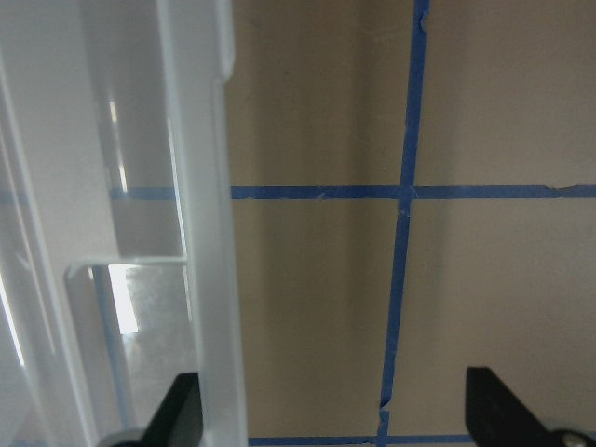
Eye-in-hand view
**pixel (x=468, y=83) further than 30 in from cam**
No

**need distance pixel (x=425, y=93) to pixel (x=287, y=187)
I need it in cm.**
About 11.6 cm

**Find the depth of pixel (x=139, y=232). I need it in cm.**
About 32.8 cm

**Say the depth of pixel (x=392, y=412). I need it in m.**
About 0.393 m

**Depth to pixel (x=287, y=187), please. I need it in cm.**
About 31.8 cm

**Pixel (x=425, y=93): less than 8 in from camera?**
No

